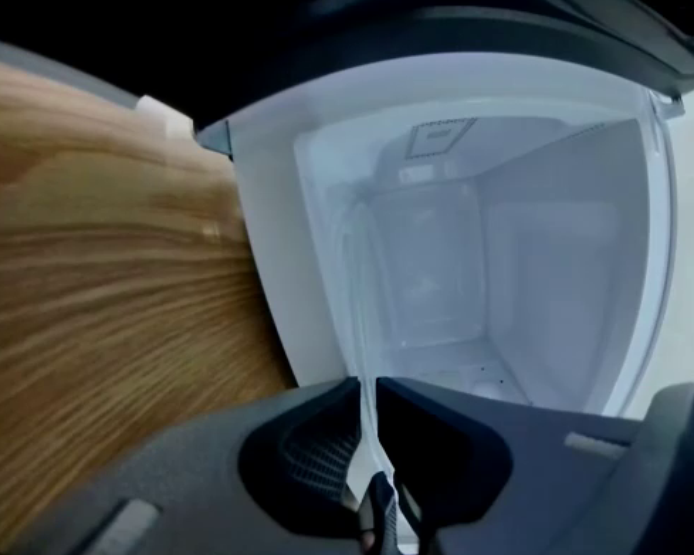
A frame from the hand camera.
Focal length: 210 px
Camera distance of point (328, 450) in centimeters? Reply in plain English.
The camera sees point (328, 450) at a depth of 7.5 cm.

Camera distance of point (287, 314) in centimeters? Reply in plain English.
The camera sees point (287, 314) at a depth of 9.1 cm.

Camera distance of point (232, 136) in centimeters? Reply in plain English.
The camera sees point (232, 136) at a depth of 7.6 cm.

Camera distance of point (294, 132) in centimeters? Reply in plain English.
The camera sees point (294, 132) at a depth of 7.4 cm.

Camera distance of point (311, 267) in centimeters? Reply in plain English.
The camera sees point (311, 267) at a depth of 8.5 cm.

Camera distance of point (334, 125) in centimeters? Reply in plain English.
The camera sees point (334, 125) at a depth of 7.4 cm.

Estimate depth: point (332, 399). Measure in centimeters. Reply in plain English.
In this image, the depth of point (332, 399) is roughly 8.2 cm.

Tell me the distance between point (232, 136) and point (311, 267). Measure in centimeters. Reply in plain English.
The actual distance between point (232, 136) and point (311, 267) is close to 6.6 cm.

